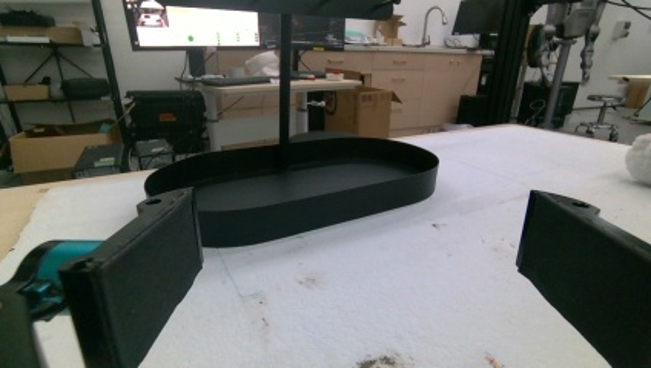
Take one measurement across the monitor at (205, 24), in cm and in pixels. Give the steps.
True span ~ 56.0 cm
Edge pixels: (135, 24), (258, 24)
Span in the image = 258 - 135 = 123 px
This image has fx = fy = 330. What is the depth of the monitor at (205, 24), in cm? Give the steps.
Distance from the camera = focal length * true span / span in the image = 330 * 56.0 / 123 = 150.2 cm
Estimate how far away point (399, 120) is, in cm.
332.9
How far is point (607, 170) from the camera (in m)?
0.425
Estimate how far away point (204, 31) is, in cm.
155.9
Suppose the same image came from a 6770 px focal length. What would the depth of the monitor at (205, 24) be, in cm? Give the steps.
Distance from the camera = focal length * true span / span in the image = 6770 * 56.0 / 123 = 3082.3 cm
